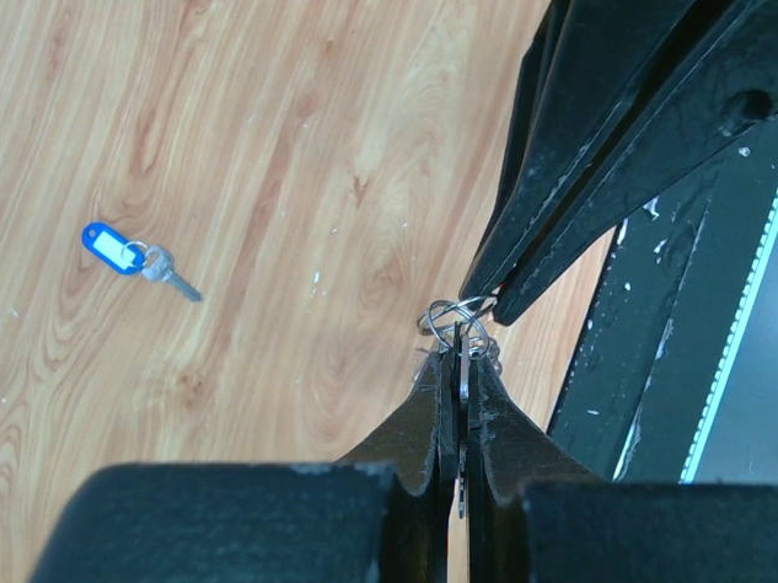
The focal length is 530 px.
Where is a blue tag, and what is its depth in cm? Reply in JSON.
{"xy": [102, 240], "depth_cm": 38.7}
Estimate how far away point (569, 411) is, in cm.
43.3
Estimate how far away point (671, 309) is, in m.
0.44
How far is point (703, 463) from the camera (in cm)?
44.4
